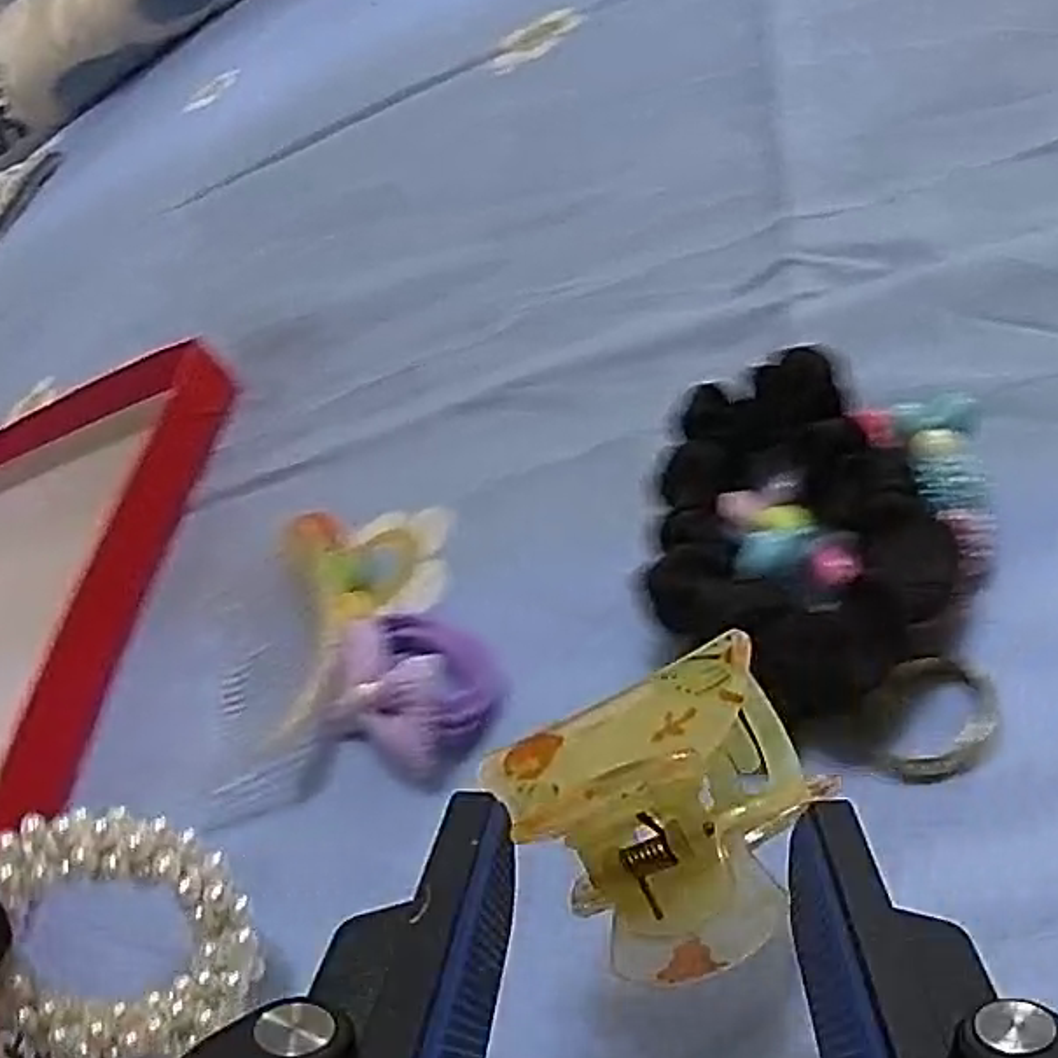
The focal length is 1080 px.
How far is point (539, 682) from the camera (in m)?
0.233
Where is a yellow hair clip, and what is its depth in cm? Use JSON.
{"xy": [656, 789], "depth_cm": 12.7}
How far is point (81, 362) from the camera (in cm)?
49.2
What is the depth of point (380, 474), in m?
0.310
